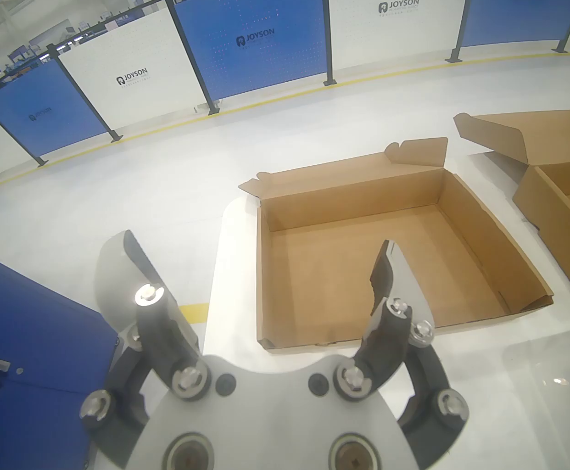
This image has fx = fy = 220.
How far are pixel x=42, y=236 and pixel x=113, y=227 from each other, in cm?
Looks like 86.6 cm.
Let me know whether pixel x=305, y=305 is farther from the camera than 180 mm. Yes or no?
yes
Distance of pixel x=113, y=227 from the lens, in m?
Close to 1.713 m.
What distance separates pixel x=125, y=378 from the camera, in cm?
Pixel x=125, y=378 sits about 7.0 cm away.
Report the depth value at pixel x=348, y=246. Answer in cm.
37.0 cm.
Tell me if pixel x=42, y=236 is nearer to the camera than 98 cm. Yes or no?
no
